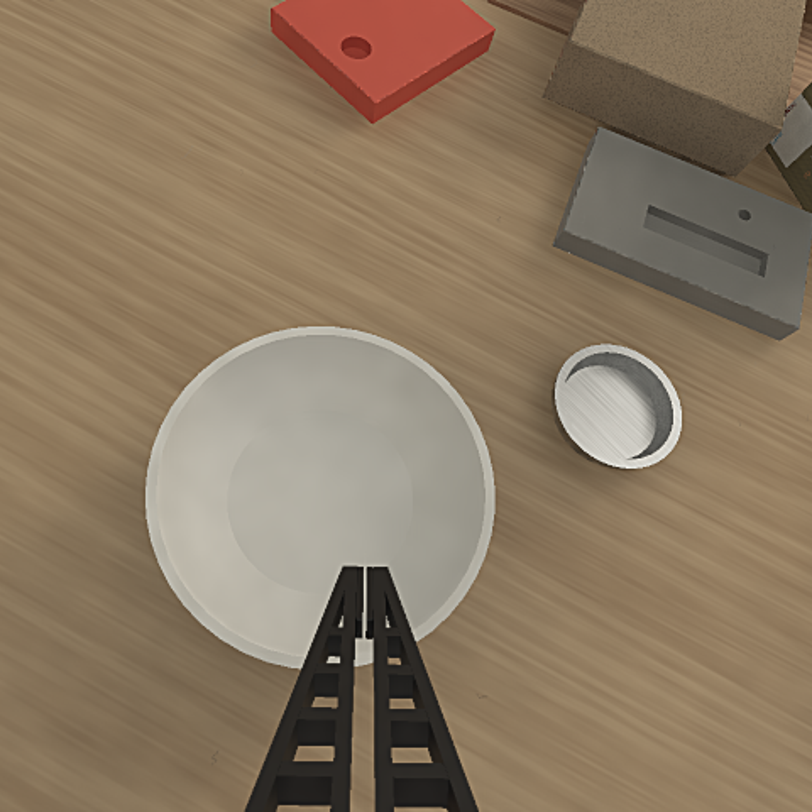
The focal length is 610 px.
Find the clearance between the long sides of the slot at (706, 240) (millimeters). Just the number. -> 15
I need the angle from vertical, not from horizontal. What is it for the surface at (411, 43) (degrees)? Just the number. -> 90
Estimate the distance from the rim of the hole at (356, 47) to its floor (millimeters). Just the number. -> 6
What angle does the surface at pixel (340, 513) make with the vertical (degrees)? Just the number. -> 90
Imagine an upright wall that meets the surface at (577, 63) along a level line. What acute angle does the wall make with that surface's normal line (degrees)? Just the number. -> 90
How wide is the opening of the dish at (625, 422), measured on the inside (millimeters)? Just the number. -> 48
